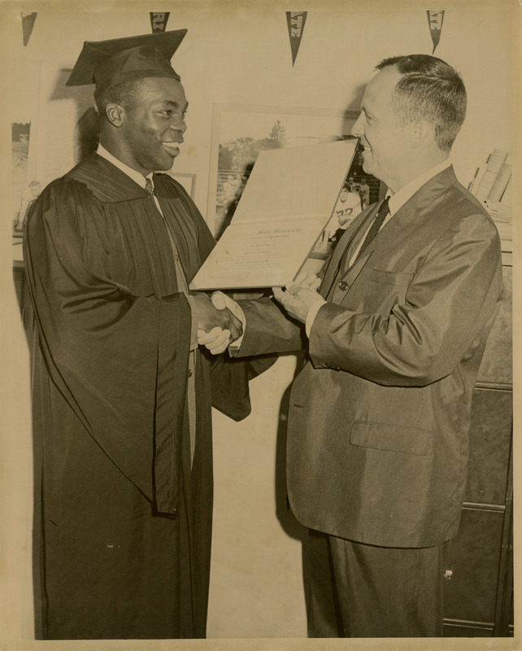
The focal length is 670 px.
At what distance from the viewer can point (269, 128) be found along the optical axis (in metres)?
2.54

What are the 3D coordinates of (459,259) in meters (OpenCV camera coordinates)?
(0.59, -0.20, 2.01)

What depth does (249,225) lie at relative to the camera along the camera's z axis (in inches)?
91.4

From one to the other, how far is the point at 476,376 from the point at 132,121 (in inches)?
58.4

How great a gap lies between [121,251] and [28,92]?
0.70m

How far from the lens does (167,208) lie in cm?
246

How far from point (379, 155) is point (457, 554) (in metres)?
1.53

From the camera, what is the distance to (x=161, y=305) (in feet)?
7.46

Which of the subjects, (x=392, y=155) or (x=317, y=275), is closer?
(x=392, y=155)

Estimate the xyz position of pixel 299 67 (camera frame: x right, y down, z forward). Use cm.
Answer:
(14, -96, 249)

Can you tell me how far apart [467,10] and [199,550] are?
222cm

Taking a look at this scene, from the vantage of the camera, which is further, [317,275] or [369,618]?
[317,275]

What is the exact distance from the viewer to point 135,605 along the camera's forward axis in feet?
7.80

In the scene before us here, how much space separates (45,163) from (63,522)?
4.21 feet

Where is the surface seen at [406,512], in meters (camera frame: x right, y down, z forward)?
(0.46, 0.58, 2.09)

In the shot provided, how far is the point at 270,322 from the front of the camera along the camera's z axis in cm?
245

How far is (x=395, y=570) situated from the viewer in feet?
6.97

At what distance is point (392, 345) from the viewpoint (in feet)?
6.59

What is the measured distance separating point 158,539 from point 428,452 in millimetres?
1005

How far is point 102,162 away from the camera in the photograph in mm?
2352
